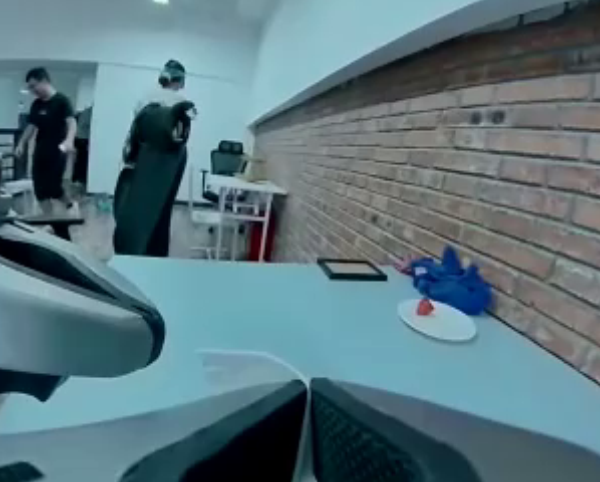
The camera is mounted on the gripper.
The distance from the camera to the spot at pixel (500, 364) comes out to 41.7 cm.
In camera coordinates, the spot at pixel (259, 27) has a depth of 392.8 cm.
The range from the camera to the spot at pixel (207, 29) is 379.3 cm.
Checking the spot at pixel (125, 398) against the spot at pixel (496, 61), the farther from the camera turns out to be the spot at pixel (496, 61).
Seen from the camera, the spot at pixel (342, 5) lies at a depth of 118.3 cm.
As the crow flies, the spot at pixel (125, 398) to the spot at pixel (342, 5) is 159.7 cm.
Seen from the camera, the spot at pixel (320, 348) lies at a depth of 42.5 cm.
